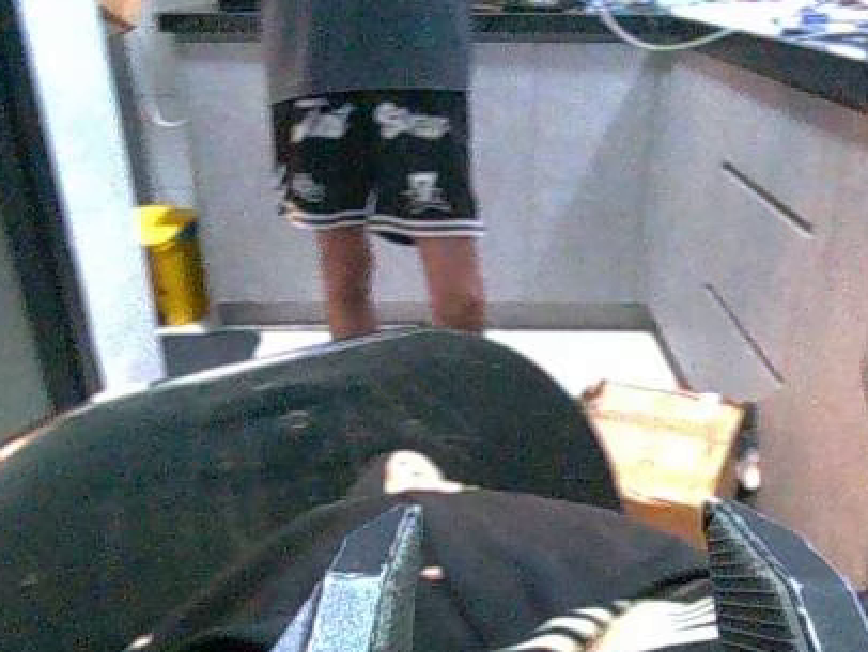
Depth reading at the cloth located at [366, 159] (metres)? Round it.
1.2 meters.
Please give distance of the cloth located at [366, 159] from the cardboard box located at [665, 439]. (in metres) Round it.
0.6 meters.
